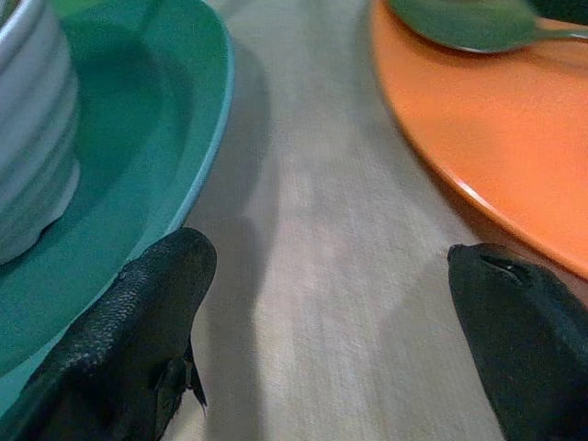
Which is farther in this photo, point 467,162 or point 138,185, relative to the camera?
point 138,185

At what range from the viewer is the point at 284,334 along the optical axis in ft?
0.365

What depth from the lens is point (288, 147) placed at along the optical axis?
0.483 ft

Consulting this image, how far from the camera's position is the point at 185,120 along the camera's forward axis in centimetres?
14.8

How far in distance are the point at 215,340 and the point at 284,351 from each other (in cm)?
2.3

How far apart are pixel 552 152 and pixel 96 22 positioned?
0.671ft

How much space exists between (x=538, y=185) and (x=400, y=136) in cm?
4.5

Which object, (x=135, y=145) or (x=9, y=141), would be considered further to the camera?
(x=135, y=145)

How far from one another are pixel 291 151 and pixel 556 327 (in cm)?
10.5

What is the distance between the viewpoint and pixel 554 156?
0.360 feet

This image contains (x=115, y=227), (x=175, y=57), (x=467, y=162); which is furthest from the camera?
(x=175, y=57)

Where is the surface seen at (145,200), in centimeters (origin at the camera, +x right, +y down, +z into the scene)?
(-5.6, -0.7, 13.7)

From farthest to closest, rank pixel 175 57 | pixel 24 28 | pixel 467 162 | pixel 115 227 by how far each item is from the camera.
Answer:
1. pixel 175 57
2. pixel 115 227
3. pixel 467 162
4. pixel 24 28

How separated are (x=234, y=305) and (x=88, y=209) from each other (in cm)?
6.8

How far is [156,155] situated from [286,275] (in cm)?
7.2

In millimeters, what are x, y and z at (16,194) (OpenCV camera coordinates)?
(-79, -7, 105)

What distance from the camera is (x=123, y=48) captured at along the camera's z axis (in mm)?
178

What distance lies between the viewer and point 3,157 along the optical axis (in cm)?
9.6

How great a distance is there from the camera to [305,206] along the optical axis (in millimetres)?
131

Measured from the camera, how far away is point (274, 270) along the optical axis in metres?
0.123

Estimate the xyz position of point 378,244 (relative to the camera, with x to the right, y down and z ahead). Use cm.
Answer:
(2.5, 0.8, 11.6)

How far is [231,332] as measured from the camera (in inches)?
4.59
